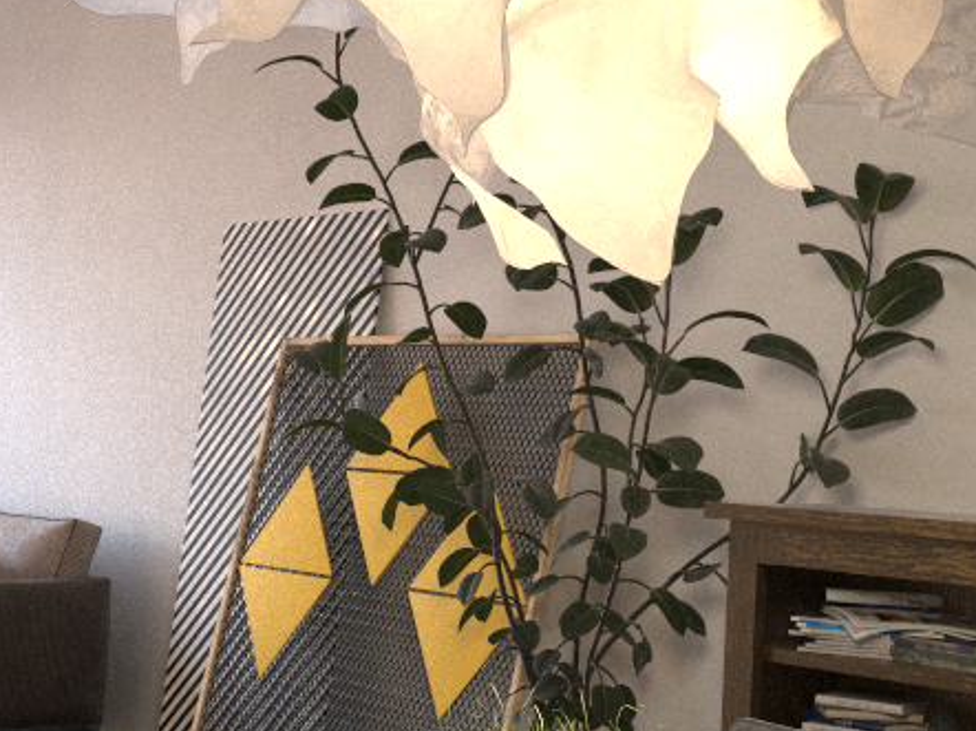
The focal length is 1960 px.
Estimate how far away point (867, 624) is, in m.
4.47
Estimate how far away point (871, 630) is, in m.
4.47
